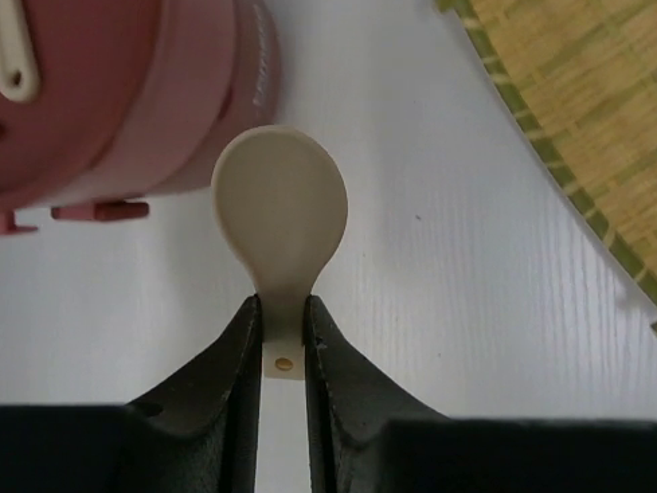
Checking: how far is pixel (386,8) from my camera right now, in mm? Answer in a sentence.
The distance between the lens and pixel (386,8) is 296 mm.
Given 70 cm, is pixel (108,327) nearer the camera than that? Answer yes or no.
yes
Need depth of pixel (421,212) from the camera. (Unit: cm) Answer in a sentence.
Along the camera's viewing axis, pixel (421,212) is 30.7 cm out.
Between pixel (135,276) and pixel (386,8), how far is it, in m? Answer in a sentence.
The 3D distance between pixel (386,8) and pixel (135,276) comes to 0.230 m.
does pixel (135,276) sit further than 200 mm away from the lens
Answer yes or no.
yes
